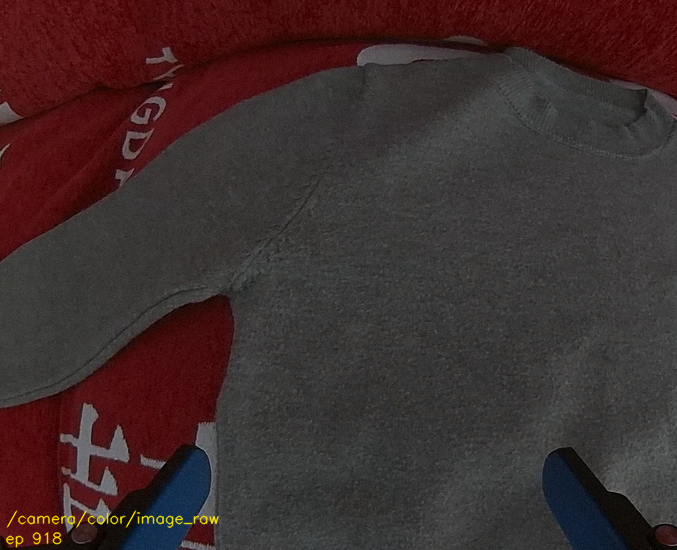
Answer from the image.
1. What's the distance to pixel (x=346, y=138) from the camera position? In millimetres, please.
237 mm
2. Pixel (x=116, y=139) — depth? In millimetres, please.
308 mm
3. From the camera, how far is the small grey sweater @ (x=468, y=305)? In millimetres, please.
199 mm
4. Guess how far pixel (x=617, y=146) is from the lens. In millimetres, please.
230 mm
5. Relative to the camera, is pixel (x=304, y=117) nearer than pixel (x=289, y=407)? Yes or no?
no
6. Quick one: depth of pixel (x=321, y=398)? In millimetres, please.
191 mm
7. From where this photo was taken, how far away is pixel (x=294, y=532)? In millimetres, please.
169 mm
